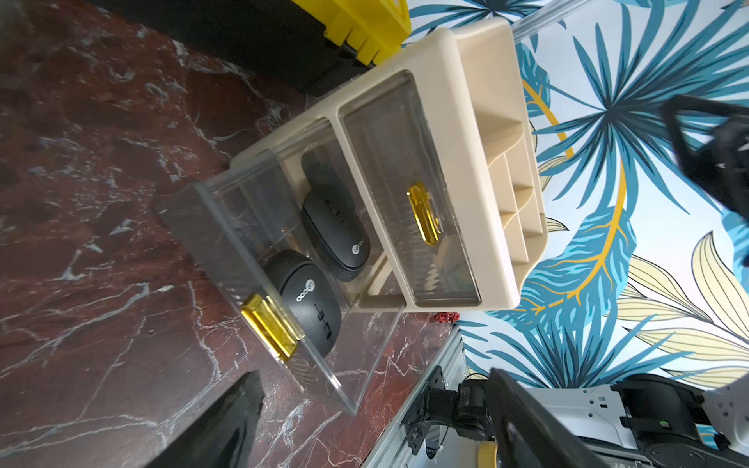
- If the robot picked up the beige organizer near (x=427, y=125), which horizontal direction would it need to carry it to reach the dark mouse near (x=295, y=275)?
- left
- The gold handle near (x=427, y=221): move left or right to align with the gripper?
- left
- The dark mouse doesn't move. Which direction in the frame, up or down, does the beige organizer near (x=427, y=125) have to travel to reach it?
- down
